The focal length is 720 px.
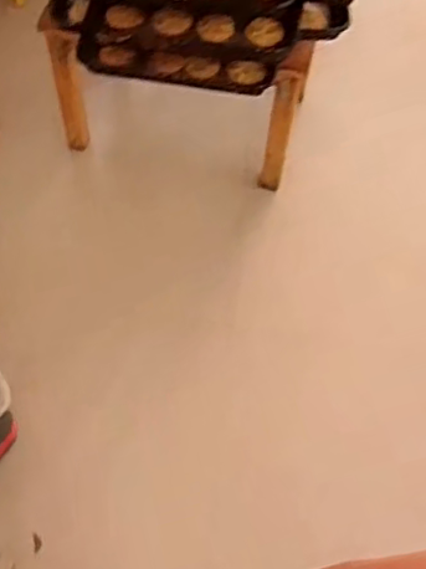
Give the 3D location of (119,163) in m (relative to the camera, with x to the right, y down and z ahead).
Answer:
(-0.246, -0.322, 1.862)

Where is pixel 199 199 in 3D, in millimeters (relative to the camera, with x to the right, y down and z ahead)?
(-38, -232, 1930)

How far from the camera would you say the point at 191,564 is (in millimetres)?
1553

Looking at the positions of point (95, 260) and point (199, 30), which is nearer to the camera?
point (199, 30)

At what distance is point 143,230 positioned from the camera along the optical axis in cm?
189.6

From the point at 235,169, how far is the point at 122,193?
1.032 ft

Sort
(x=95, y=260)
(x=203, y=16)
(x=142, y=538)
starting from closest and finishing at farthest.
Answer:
1. (x=203, y=16)
2. (x=142, y=538)
3. (x=95, y=260)

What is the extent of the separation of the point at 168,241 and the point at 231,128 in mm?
349

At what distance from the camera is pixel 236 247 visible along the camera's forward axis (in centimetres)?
192.7

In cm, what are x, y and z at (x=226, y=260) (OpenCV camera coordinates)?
(3.4, -6.7, 190.8)

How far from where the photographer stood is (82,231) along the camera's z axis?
183.1 cm

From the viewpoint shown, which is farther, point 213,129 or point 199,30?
point 213,129

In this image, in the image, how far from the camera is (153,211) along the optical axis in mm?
1906

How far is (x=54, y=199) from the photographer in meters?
1.794

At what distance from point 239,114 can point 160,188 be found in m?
0.287

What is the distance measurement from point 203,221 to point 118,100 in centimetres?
39.5

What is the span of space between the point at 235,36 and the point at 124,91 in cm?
59.0

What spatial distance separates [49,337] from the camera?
1.712 m

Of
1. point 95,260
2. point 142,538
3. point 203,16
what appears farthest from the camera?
point 95,260

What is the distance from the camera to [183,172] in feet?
6.270

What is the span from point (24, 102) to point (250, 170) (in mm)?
624

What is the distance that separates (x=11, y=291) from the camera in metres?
1.723
